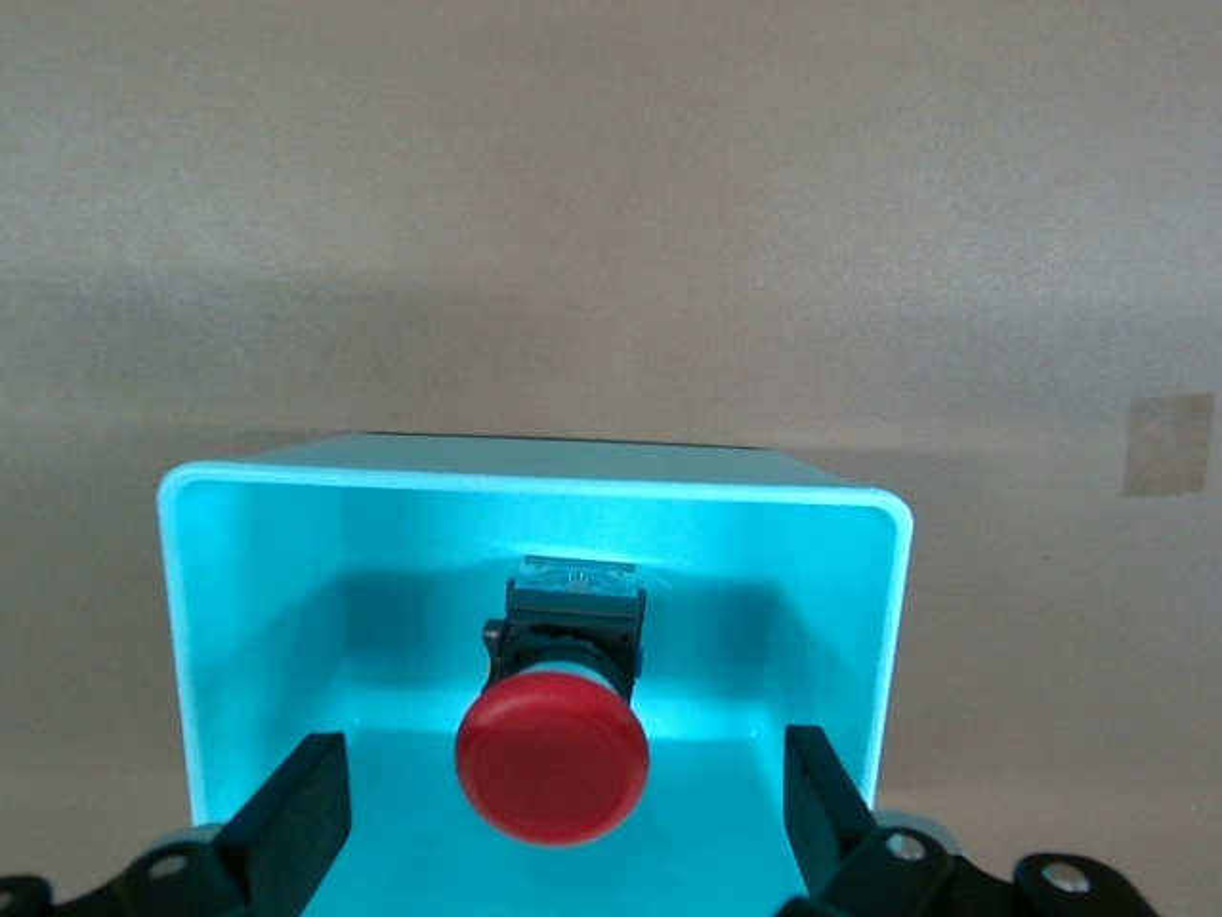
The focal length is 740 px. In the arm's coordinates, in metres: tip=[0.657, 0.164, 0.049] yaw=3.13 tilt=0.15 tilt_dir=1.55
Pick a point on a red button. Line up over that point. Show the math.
Red button: pixel (554, 749)
Spot straight below the gripper: (570, 746)
Offset right in the picture ≈ -0.002 m
Offset up in the picture ≈ 0.009 m
Picture right, in the arm's axes = (cos(yaw), sin(yaw)) = (cos(3.13), sin(3.13)) = (-1.000, 0.012)
Picture up, in the arm's axes = (-sin(yaw), cos(yaw)) = (-0.012, -1.000)
Move = offset right × picture right + offset up × picture up = -0.002 × (-1.000, 0.012) + 0.009 × (-0.012, -1.000) = (0.002, -0.009) m
Target = tip + move = (0.657, 0.164) + (0.002, -0.009) = (0.659, 0.155) m
Distance to move = √(0.002² + (-0.009)²) = 0.009 m
Already lined up (within 0.02 m)? 0.009 < 0.02, so yes
